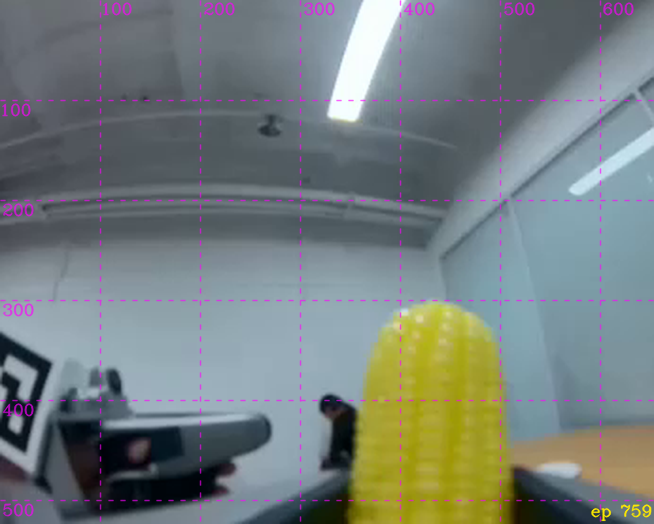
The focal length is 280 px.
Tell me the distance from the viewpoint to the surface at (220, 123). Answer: 2.73m
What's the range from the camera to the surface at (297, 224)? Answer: 3.18m
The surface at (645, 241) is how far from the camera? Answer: 0.81m
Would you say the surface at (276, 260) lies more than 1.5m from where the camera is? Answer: yes
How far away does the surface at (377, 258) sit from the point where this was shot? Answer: 3.03m
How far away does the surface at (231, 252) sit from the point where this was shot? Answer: 2.98m
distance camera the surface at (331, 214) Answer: 2.77m
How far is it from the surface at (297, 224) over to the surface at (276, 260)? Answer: 0.47m
